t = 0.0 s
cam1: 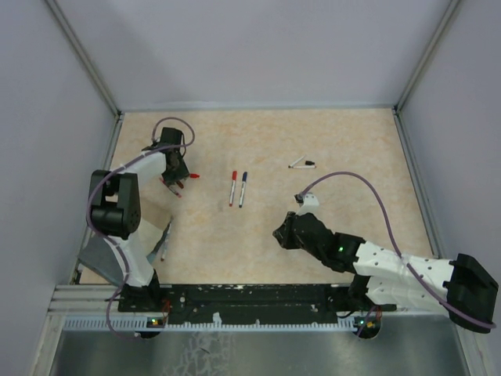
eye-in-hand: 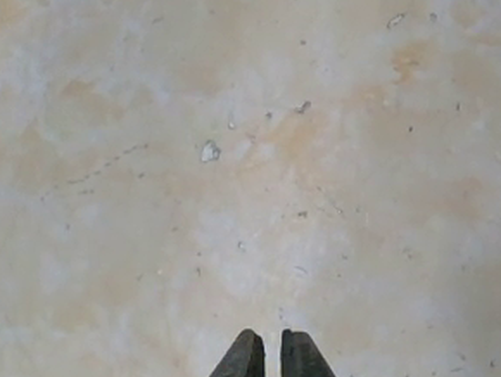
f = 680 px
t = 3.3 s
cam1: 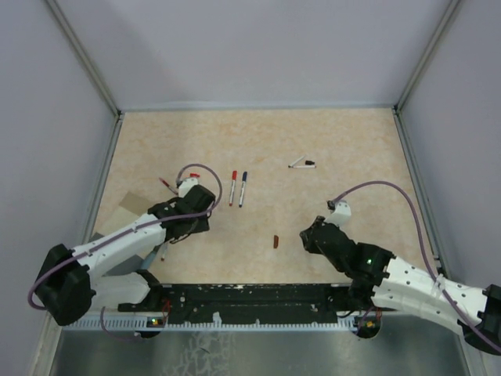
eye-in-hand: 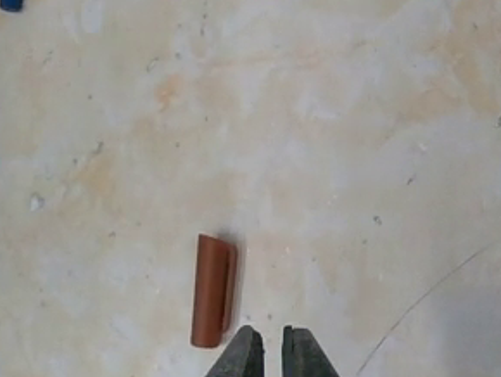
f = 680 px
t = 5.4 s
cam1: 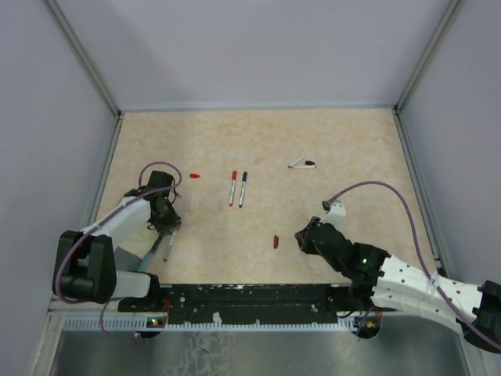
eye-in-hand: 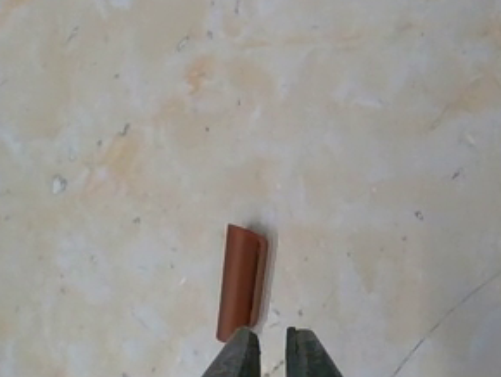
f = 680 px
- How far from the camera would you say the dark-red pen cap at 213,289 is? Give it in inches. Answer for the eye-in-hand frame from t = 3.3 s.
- 9.9 in.
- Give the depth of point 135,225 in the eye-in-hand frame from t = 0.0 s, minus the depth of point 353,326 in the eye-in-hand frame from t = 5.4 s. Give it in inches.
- 2.4 in.
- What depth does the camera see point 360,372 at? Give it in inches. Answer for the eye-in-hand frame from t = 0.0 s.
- 8.8 in.
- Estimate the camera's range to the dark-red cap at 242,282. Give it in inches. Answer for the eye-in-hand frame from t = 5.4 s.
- 9.4 in.
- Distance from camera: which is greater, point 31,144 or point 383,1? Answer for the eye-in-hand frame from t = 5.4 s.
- Point 31,144.
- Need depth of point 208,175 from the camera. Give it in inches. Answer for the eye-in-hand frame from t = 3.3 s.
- 10.5 in.
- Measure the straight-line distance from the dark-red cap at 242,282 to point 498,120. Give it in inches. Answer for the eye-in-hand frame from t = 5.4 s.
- 4.0 in.
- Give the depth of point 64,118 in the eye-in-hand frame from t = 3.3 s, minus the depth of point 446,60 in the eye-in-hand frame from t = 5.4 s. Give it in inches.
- 3.7 in.
